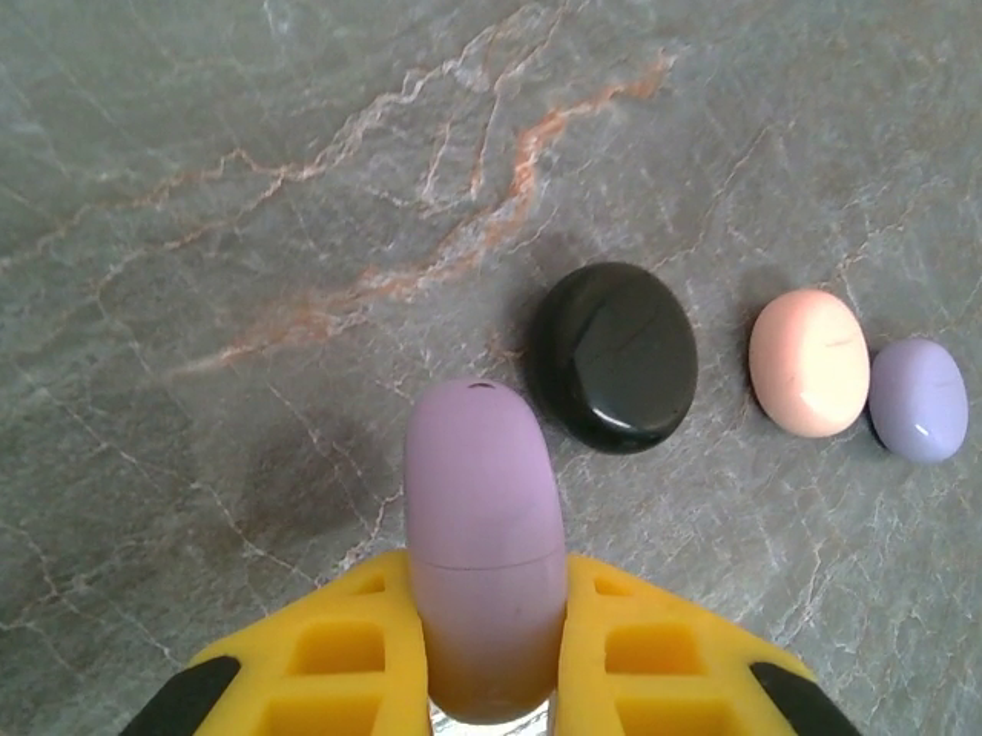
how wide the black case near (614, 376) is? 0.047 metres
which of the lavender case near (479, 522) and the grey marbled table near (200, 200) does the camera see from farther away The grey marbled table
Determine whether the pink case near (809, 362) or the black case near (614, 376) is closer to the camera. The black case
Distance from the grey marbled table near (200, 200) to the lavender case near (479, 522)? 0.090 metres
